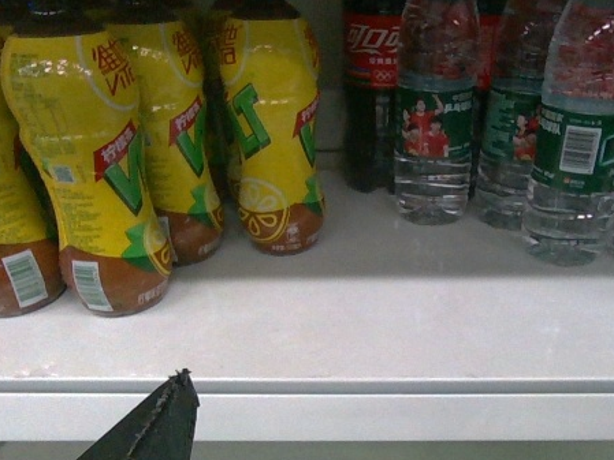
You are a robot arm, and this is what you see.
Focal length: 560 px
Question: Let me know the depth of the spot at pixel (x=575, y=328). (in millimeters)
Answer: 332

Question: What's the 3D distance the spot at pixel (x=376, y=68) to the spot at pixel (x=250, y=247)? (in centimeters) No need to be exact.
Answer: 19

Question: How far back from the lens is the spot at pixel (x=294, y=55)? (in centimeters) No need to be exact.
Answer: 37

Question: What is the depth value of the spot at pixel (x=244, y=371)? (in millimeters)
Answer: 316

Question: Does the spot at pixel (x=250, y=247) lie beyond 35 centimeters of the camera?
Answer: yes

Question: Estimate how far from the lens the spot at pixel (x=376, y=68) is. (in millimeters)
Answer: 475

